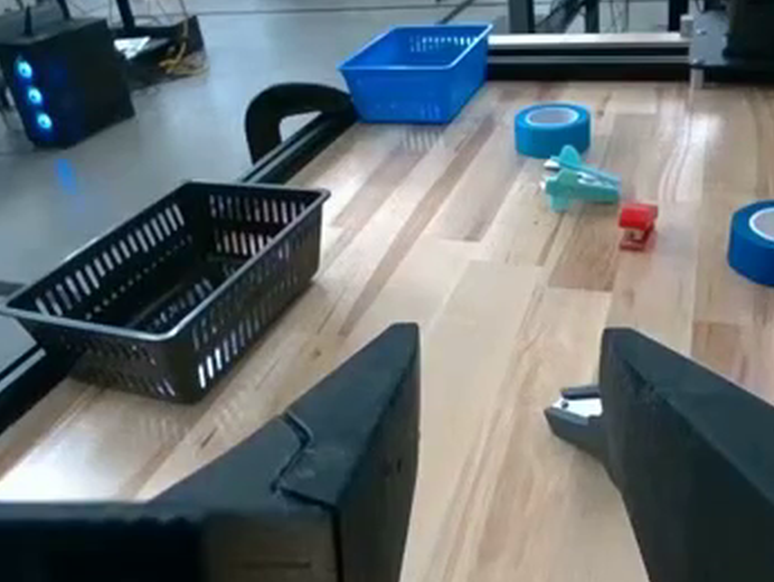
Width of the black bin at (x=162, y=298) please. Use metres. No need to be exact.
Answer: 0.17
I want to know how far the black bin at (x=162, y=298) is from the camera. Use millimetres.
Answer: 451
